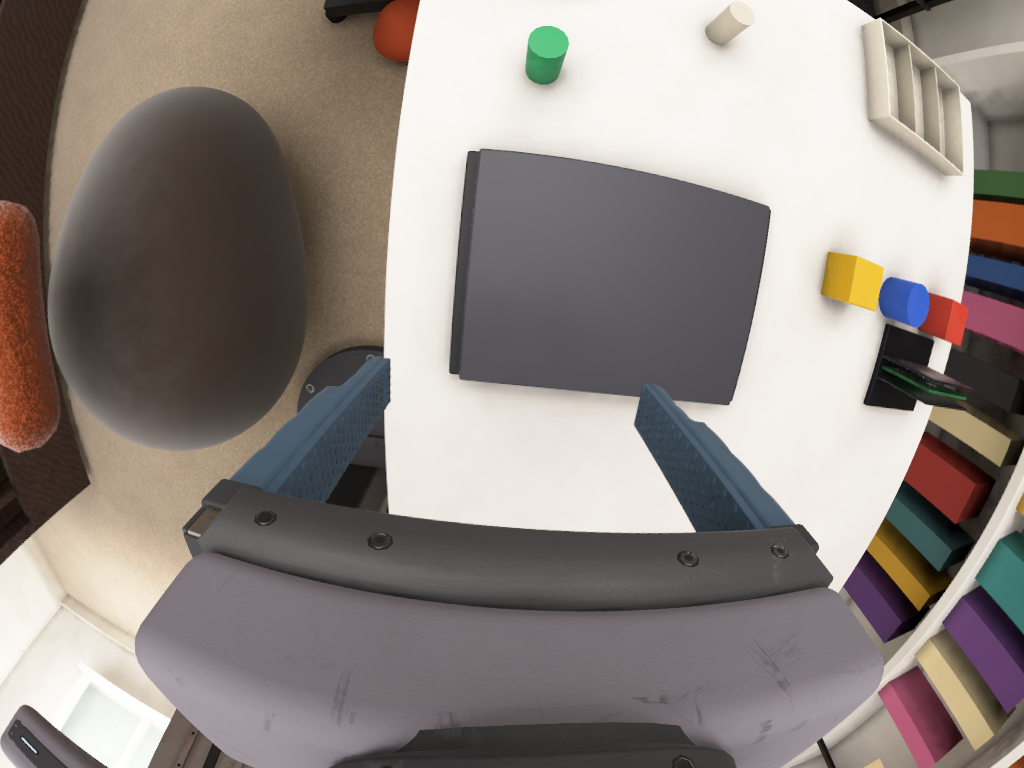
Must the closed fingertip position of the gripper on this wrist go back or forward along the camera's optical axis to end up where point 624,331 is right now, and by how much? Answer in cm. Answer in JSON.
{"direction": "forward", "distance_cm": 10.5}

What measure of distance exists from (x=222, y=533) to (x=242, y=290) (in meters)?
0.67

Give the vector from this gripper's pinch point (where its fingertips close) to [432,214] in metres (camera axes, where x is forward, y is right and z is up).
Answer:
(0.097, -0.065, 0.139)

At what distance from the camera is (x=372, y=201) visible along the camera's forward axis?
948mm

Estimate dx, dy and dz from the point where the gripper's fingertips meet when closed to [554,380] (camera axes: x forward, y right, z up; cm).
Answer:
(11.9, 3.2, 0.7)

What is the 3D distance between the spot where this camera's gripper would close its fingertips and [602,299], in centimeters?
13.5

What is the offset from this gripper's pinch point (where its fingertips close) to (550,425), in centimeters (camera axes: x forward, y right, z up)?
(16.1, 3.3, -3.3)

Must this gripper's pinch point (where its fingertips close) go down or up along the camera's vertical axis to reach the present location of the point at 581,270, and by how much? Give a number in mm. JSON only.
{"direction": "up", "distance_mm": 89}

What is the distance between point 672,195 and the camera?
27.5 centimetres

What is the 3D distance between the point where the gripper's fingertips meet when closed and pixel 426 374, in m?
0.16

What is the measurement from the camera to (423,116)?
0.28 metres

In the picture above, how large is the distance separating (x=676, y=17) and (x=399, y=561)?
0.42m

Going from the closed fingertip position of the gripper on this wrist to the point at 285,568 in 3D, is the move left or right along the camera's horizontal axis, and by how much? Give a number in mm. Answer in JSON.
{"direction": "left", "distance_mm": 41}

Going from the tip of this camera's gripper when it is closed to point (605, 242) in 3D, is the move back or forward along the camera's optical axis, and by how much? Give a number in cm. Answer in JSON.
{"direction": "forward", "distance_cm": 8.1}

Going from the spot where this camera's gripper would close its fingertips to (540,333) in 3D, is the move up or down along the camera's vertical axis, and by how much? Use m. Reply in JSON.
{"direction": "up", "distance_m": 0.043}

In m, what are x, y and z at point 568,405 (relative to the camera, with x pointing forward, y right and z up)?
(0.363, 0.050, -0.019)

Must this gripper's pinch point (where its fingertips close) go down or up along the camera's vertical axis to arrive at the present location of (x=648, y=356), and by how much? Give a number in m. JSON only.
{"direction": "up", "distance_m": 0.027}

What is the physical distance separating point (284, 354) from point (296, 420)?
68.5 centimetres

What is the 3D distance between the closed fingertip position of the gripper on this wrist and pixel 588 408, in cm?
17.0

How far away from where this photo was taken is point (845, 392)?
0.36 meters
